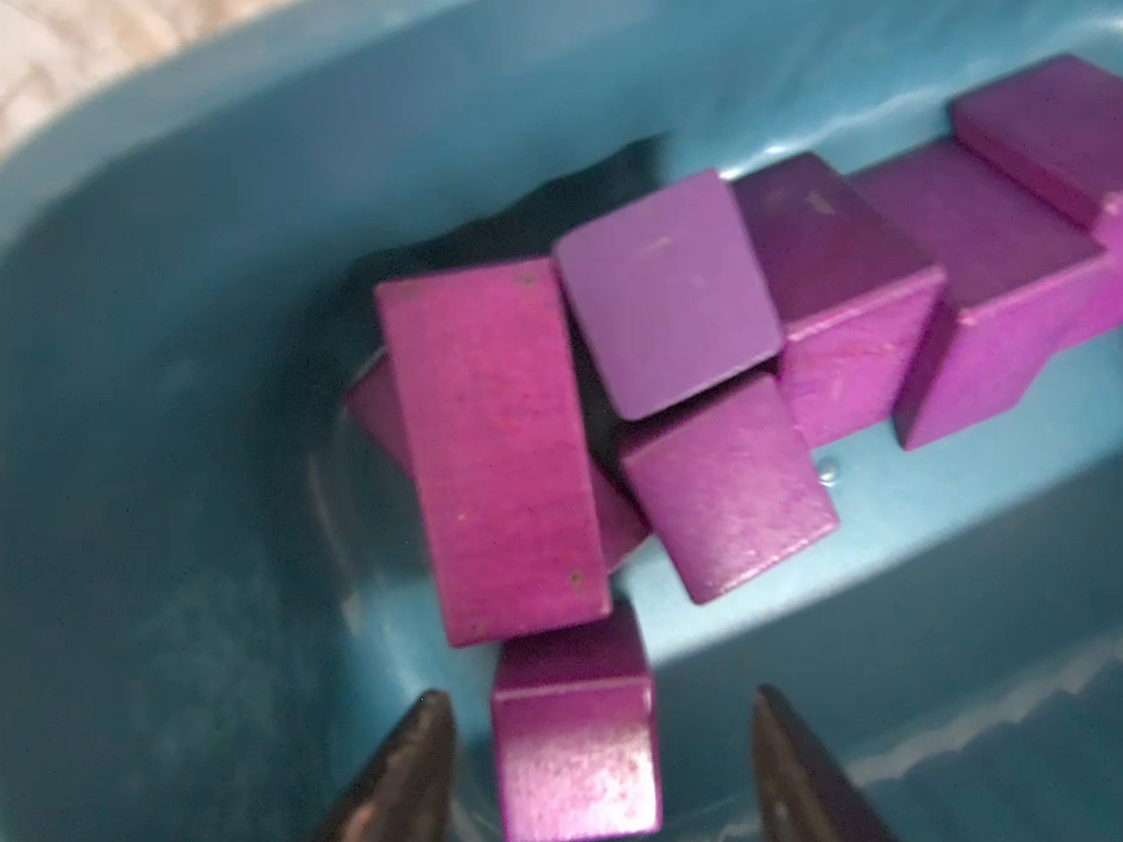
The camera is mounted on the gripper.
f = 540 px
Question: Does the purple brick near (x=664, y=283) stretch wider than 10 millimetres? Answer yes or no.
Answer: Yes

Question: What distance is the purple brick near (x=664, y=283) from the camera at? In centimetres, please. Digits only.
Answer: 8.0

